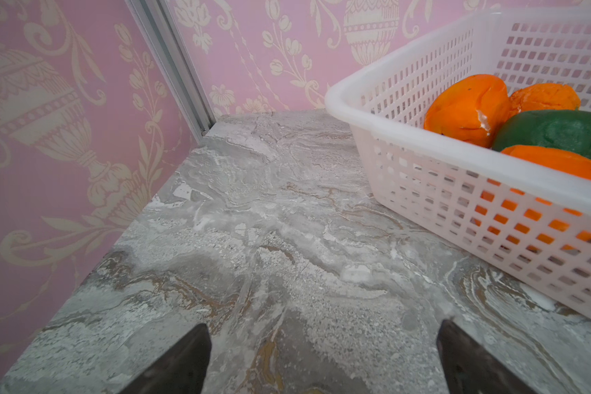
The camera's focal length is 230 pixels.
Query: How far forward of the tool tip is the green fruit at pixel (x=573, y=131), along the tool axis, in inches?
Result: 5 inches
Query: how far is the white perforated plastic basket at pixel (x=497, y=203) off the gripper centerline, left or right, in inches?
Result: 4 inches right
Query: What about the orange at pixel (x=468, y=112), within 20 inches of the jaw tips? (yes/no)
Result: yes
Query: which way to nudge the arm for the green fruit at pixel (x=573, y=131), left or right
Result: right
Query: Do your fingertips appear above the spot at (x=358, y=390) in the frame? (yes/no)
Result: yes
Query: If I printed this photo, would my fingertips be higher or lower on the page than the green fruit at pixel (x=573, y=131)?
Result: lower
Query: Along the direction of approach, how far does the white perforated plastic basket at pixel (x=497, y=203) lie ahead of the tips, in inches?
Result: 2 inches
